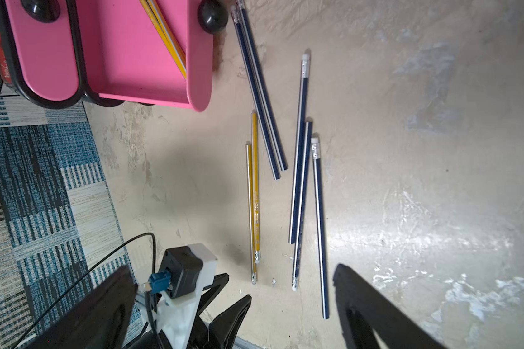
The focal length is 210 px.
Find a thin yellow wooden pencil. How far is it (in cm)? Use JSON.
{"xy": [254, 116], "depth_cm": 25.1}
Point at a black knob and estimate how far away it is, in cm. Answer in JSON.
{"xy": [40, 4], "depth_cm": 21.0}
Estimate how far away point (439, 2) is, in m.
0.138
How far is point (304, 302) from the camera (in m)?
0.259
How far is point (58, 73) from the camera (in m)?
0.249
